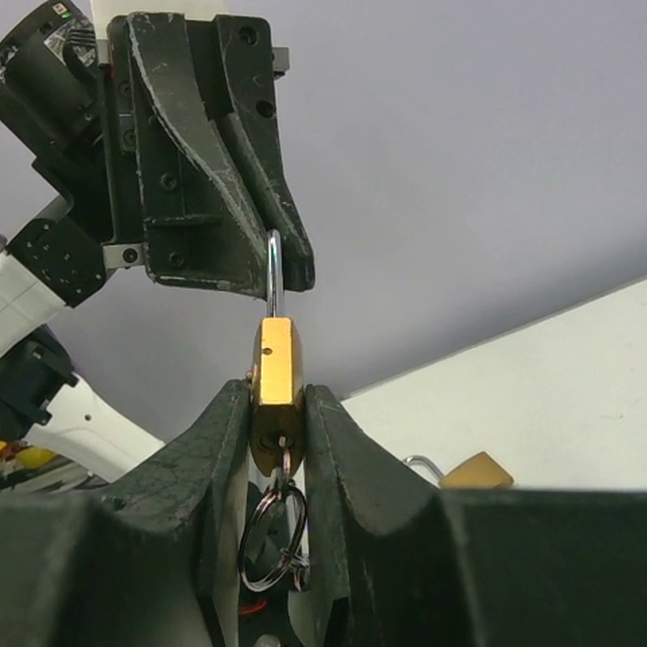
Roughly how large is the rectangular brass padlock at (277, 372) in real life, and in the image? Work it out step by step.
True size ≈ 3.5 cm
Endpoints: (277, 317), (277, 464)
Size in the image = 464 - 317 = 147 px
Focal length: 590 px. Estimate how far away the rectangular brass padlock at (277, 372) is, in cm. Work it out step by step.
Depth = focal length × true size / size in the image = 590 × 3.5 / 147 = 14.0 cm
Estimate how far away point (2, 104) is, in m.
0.29
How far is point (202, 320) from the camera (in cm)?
81.7
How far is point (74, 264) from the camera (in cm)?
35.1
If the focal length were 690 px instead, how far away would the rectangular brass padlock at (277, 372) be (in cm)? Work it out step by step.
Depth = focal length × true size / size in the image = 690 × 3.5 / 147 = 16.4 cm
